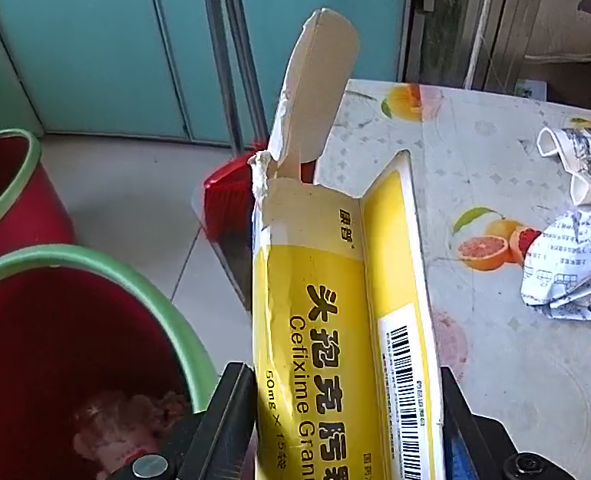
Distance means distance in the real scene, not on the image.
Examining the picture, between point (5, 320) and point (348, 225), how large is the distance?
0.985 feet

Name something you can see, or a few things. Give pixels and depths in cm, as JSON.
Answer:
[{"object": "large red bin", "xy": [37, 406], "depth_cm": 35.7}, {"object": "torn yellow medicine box", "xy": [337, 406], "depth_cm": 10.5}]

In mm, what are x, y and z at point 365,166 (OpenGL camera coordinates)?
(54, 58, -361)

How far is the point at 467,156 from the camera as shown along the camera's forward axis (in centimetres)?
36.2

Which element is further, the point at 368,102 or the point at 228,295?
the point at 228,295

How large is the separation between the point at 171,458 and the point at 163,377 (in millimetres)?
332

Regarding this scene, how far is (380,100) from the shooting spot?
0.406 meters

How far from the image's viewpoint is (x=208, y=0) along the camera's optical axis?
1.876 feet

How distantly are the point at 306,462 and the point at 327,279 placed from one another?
4.5cm

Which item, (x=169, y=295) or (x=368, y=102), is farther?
(x=169, y=295)

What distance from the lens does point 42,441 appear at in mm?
361

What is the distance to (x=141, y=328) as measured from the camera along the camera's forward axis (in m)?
0.317

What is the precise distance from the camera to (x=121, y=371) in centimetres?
39.2

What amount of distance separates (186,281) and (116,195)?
281 millimetres

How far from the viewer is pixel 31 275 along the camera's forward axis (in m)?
0.290

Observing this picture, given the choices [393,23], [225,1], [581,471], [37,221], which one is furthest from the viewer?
[37,221]

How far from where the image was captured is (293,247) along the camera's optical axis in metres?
0.117

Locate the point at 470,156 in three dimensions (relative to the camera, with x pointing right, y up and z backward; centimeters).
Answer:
(14.2, 6.9, -36.3)
